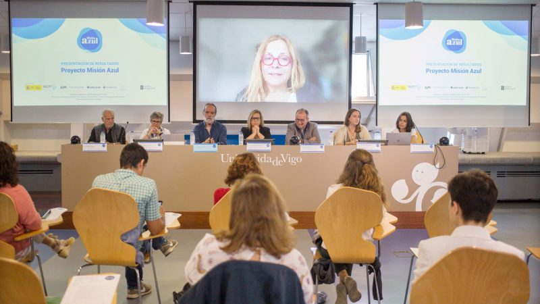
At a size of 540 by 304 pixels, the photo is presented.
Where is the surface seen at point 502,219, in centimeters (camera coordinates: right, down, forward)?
(307, 89, 634)

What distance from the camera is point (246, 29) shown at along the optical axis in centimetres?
713

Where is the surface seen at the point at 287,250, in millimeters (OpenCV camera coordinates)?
(59, 326, 1585)

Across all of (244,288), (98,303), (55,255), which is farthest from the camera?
(55,255)

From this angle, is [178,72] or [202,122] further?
[178,72]

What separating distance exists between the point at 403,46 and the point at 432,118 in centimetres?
113

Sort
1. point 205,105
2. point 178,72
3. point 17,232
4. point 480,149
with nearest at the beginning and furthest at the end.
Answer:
point 17,232
point 205,105
point 480,149
point 178,72

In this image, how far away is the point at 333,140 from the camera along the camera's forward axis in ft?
19.7

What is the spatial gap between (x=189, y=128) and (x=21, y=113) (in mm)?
4037

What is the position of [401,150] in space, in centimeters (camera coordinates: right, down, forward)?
(151, -1, 550)

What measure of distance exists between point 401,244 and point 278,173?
1.53 m

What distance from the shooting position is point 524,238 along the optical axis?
5340mm

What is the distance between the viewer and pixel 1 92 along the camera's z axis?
10.1m

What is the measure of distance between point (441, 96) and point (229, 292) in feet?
20.7

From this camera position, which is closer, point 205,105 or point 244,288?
point 244,288

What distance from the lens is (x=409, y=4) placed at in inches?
237

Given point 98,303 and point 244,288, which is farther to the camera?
point 98,303

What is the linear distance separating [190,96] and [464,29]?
19.4 ft

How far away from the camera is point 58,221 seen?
316cm

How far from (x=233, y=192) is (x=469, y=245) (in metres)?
0.93

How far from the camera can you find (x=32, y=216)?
9.95ft

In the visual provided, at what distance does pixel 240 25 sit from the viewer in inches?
280

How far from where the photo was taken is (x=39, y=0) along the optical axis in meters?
6.94
